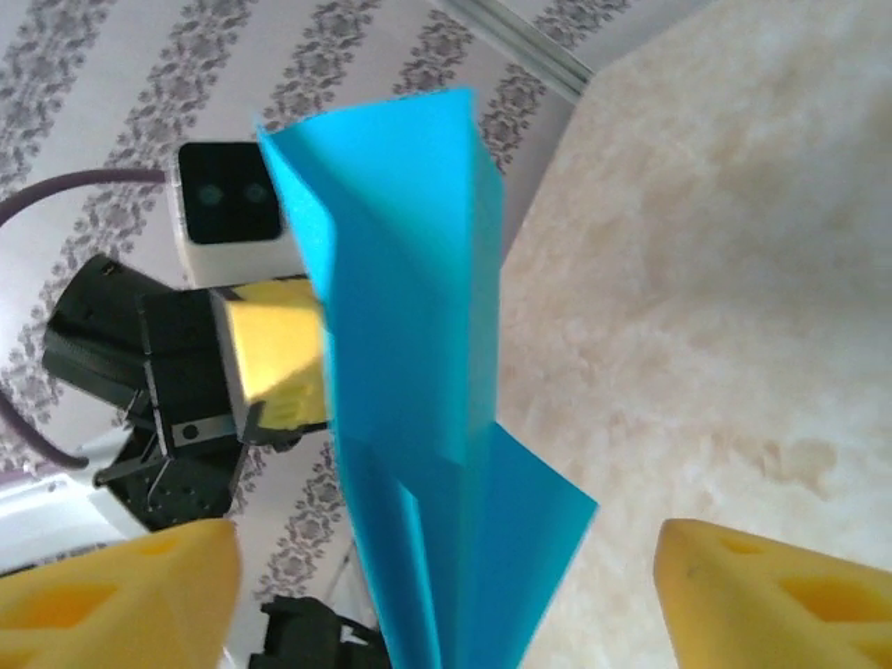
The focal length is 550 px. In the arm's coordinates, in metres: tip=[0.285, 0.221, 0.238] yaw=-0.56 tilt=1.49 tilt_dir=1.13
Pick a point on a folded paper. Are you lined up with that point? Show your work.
Folded paper: pixel (404, 335)
Spot straight below the gripper: right of the image
Error right in the image ≈ -0.003 m
Error up in the image ≈ 0.059 m
Image right, in the arm's axes = (cos(yaw), sin(yaw)) = (cos(-0.56), sin(-0.56)) = (0.847, -0.531)
Image up, in the arm's axes = (-sin(yaw), cos(yaw)) = (0.531, 0.847)
Move = error right · image right + error up · image up = -0.003 · (0.847, -0.531) + 0.059 · (0.531, 0.847) = (0.029, 0.052) m
Goal = tip + move = (0.285, 0.221) + (0.029, 0.052) = (0.314, 0.273) m
Distance to move = √(0.029² + 0.052²) = 0.060 m
Lined up (within 0.02 m)? 0.060 ≥ 0.02, so no
